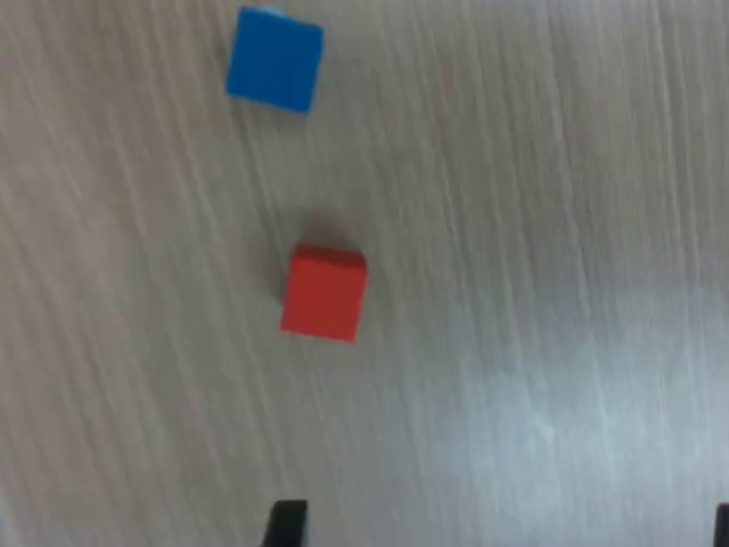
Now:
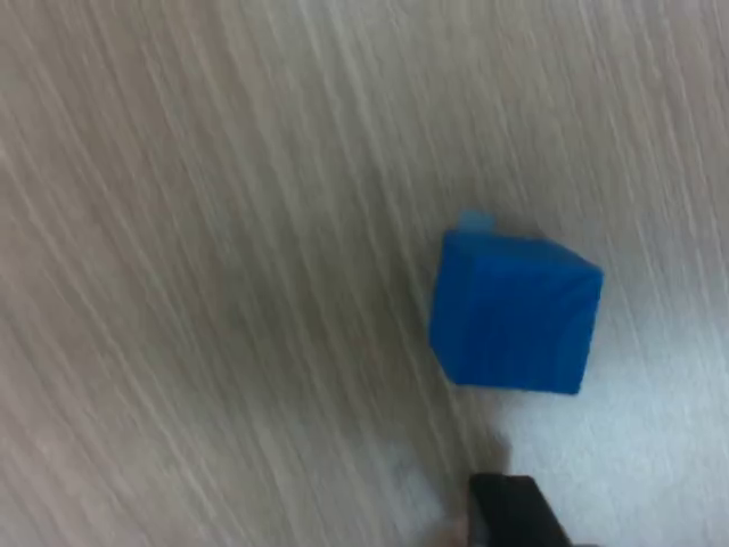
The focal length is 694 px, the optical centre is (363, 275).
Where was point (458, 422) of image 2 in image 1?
[255, 159]
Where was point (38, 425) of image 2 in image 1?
out of view
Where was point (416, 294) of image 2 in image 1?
[229, 61]
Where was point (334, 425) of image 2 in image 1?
[171, 149]
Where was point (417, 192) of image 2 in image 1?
out of view
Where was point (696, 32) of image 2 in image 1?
out of view
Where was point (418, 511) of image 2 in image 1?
[226, 220]
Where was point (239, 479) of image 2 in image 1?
[105, 179]
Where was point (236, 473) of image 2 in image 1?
[102, 174]
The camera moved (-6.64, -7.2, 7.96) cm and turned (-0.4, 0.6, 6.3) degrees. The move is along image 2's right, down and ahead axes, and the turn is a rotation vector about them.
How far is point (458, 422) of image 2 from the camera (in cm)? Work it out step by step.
Match in image 1: (255, 159)
Lens distortion: small
Without the rotation = (255, 159) rotated by (0.4, -0.6, -6.3) degrees = (235, 167)
Parallax in y = 167 - 422 = -255 px
Pixels from centre = 167 - 275 = -108 px
Depth = (focal length × move down - pixels from centre × move ahead) / parallax = (694 × (-7.2) - (-108) × 7.96) / (-255) = (-4996.8 - (-859.68)) / (-255) = -4137.12 / (-255) = 16.2 cm
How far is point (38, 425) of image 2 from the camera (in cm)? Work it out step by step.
Match in image 1: out of view, so can't triangulate
Depth by eye ≈ 15.5 cm
